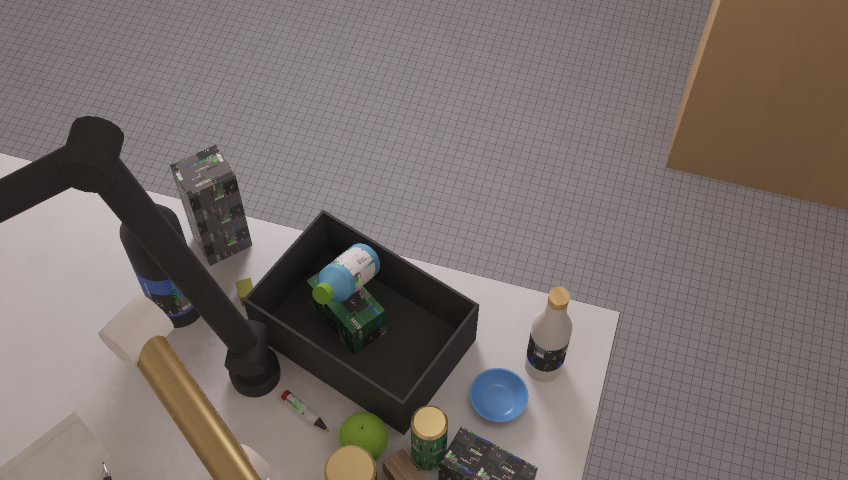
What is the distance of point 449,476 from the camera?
5.376 ft

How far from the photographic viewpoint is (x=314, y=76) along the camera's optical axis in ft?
9.94

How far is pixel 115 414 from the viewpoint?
68.11 inches

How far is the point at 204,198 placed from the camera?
1714mm

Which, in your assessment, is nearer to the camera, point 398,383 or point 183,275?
point 183,275

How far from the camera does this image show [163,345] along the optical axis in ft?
4.28

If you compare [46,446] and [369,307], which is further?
[369,307]

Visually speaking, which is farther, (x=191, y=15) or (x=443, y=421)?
(x=191, y=15)

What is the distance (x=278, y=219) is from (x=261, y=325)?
113.7 cm

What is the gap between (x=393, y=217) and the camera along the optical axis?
279.6 cm

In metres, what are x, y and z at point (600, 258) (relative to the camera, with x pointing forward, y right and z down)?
(2.737, 0.433, 0.045)

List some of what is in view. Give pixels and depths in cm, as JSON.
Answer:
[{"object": "bottle", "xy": [346, 274], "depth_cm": 167.7}, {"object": "box", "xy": [212, 204], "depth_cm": 173.7}]

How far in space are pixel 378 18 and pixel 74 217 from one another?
1.44 m

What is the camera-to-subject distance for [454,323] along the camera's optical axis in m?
1.79

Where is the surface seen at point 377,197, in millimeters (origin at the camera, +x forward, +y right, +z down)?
(2827, -118, -108)

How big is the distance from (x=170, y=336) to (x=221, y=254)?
0.16 metres

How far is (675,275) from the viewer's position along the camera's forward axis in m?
2.71

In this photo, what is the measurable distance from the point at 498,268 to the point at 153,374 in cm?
151.3
